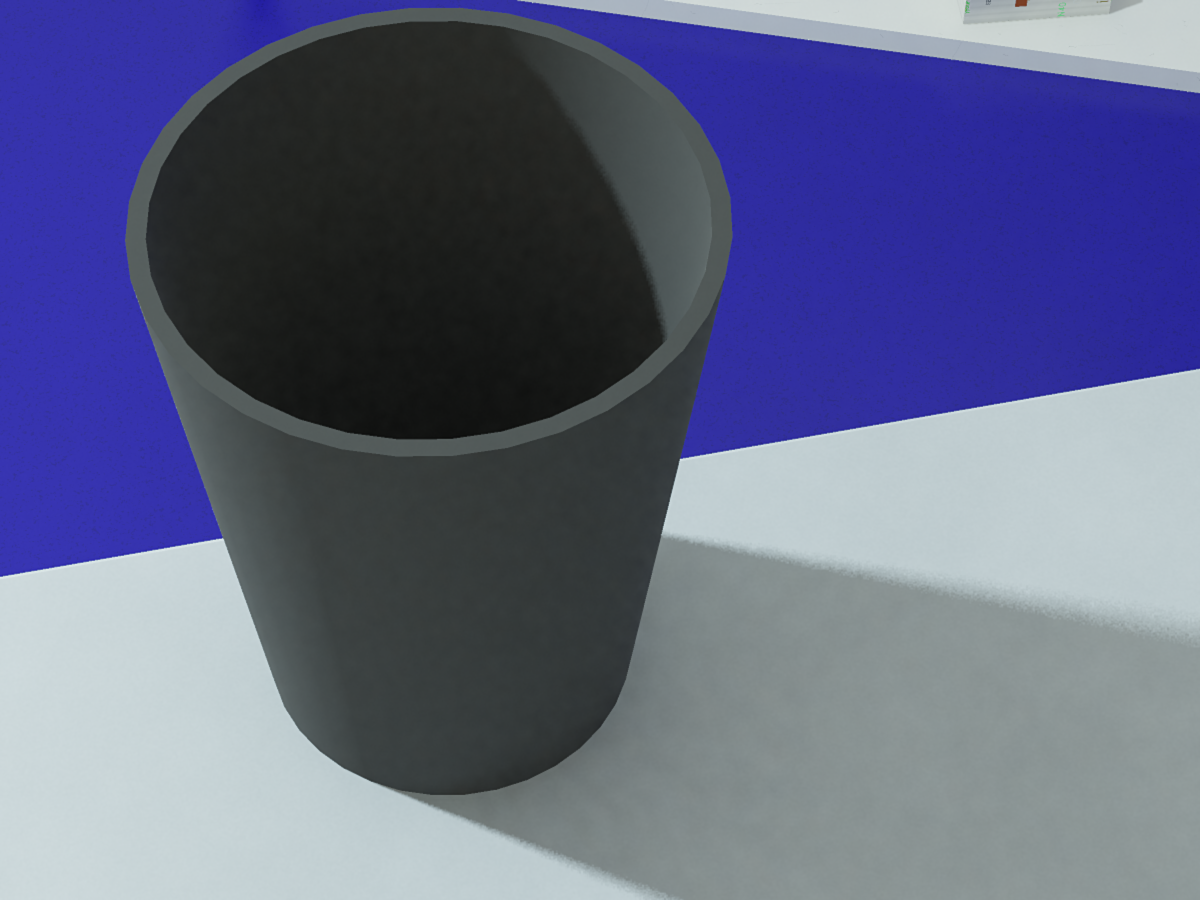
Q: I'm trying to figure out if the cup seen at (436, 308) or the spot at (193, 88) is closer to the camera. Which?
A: the cup seen at (436, 308)
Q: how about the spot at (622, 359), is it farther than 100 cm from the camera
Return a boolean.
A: false
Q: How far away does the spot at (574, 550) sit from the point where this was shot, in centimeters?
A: 48.4 cm
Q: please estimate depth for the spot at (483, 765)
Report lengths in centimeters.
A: 53.5 cm
